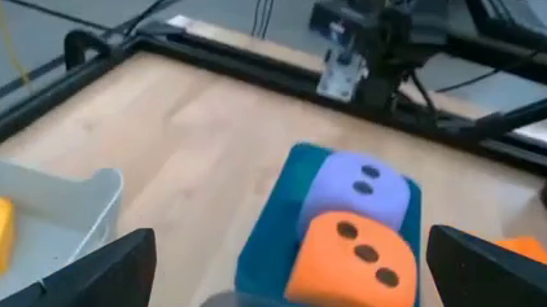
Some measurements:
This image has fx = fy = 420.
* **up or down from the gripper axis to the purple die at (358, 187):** down
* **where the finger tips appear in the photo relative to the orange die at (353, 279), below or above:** above
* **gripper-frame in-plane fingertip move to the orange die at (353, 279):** 55 millimetres right, 104 millimetres down
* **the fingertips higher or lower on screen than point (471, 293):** higher
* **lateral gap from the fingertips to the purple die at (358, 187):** 78 millimetres right
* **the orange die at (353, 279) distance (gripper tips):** 177 millimetres
